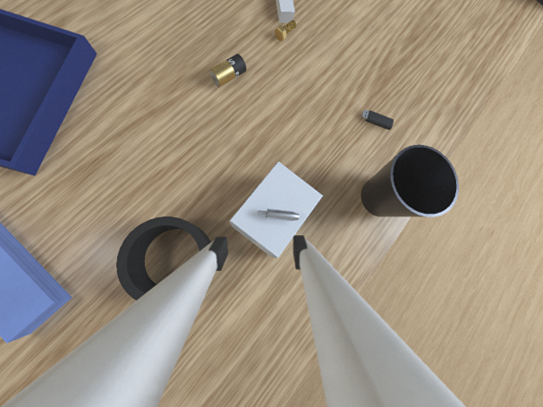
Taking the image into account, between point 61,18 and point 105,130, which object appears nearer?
point 105,130

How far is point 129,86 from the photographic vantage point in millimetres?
341

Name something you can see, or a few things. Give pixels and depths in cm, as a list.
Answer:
- plug (279, 215): 25.4 cm
- bolt (284, 30): 37.3 cm
- cup (413, 183): 32.6 cm
- box (275, 197): 26.9 cm
- battery (227, 70): 33.9 cm
- block (18, 286): 25.2 cm

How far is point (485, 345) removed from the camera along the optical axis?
1.062m

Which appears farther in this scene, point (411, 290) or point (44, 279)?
point (411, 290)

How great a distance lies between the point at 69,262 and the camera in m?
0.287

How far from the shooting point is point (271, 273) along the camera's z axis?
0.314 m

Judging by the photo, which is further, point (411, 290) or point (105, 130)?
point (411, 290)

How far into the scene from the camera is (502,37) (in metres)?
0.459

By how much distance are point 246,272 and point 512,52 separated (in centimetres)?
65.6

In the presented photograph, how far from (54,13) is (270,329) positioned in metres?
0.545

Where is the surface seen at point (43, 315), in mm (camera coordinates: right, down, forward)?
(-249, 122, 257)

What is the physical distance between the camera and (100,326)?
0.278m

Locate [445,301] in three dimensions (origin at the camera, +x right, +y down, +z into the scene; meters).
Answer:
(0.824, 0.459, 1.081)

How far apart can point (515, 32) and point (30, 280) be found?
2.929ft

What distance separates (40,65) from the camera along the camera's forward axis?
32.8 centimetres

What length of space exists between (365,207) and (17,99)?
1.637 feet

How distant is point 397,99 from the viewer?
15.63 inches
